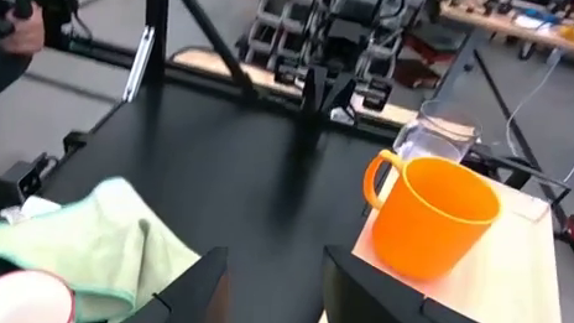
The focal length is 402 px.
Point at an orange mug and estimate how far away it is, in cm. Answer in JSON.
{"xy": [432, 231], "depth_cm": 33.1}
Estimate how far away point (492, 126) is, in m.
2.815
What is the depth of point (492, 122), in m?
2.861
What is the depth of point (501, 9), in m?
1.964
